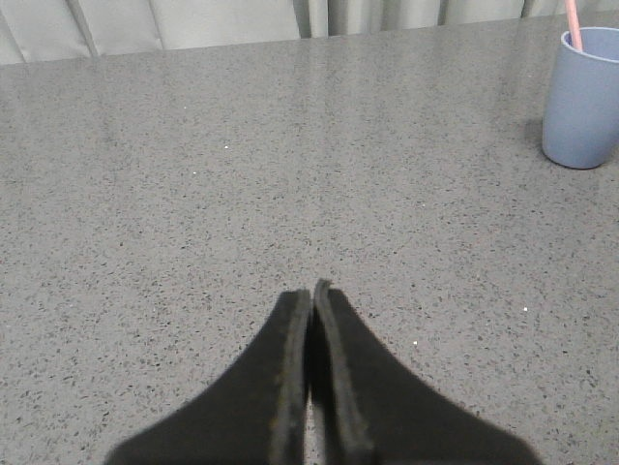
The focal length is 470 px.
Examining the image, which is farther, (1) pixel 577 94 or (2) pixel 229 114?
(2) pixel 229 114

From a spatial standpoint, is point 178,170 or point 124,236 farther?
point 178,170

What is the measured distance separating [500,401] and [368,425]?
23.5cm

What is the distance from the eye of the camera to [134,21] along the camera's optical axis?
63.7 cm

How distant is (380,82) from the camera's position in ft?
1.897

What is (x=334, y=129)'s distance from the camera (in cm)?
49.6

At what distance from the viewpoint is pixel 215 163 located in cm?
45.1

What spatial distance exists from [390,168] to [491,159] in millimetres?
96

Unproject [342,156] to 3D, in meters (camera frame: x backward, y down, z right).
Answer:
(-0.455, -0.052, 0.031)

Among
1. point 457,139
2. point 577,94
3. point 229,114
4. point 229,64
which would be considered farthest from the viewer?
point 229,64

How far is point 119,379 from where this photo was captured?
0.279 m

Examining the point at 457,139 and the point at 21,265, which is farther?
the point at 457,139

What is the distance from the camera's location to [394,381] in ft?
0.250

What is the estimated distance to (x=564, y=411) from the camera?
0.258 meters

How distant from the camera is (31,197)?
416mm

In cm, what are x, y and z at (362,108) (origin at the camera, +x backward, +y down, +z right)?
(-52.7, -11.3, 5.8)

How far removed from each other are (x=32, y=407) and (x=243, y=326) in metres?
0.124

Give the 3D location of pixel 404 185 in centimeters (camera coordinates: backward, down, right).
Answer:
(-41.8, -2.2, 8.3)

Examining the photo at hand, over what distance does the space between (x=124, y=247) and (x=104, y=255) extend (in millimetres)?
14

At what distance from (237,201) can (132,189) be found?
0.319ft

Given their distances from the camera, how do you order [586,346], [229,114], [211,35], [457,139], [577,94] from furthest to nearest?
1. [211,35]
2. [229,114]
3. [457,139]
4. [577,94]
5. [586,346]

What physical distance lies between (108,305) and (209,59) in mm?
418

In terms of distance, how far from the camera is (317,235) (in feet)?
1.213
